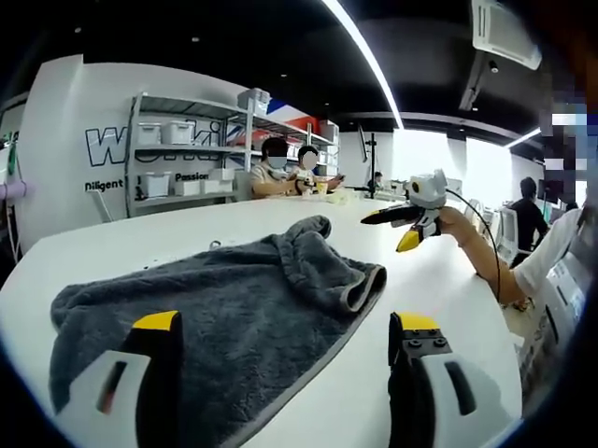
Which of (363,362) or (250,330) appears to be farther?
(250,330)

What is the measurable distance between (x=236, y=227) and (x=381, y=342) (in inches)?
21.13

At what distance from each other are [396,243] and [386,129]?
218.24 inches

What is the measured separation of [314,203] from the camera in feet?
4.111

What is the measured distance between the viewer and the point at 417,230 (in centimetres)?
29.0

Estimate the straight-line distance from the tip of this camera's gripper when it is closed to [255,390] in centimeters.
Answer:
8.6

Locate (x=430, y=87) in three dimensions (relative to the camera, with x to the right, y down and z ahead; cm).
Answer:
(277.5, -282.6, 255.6)

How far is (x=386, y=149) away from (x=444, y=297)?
5.634 meters

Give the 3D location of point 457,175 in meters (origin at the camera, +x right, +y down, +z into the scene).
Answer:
(4.217, -1.297, 3.702)

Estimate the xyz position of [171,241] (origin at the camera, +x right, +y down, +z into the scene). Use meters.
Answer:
(-0.325, 0.043, 0.445)

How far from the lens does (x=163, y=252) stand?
1.213ft

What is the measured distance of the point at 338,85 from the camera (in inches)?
138.65

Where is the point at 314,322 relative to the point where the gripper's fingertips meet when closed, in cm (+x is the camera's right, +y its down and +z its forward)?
(2.5, 6.1, 8.1)

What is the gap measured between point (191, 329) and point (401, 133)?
5.915 metres

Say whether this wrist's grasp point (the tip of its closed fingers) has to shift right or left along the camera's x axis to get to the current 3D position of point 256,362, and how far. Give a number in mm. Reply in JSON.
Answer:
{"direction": "left", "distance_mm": 32}

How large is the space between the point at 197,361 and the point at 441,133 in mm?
5986

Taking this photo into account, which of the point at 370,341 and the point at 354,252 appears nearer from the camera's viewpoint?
the point at 370,341

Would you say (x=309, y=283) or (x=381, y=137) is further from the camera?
(x=381, y=137)

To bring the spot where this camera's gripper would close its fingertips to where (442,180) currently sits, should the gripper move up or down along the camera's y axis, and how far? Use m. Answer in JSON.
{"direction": "up", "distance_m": 0.139}

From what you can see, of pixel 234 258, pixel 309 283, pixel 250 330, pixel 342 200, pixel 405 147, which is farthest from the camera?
pixel 405 147

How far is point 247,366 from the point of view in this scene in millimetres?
137

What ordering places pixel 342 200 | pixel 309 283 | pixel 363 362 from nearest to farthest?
pixel 363 362 < pixel 309 283 < pixel 342 200

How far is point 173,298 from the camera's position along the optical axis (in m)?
0.216

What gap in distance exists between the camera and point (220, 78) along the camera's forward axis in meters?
2.483

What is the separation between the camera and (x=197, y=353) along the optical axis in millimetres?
141

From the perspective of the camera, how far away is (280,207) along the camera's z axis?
3.344ft

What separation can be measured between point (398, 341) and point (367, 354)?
0.386 ft
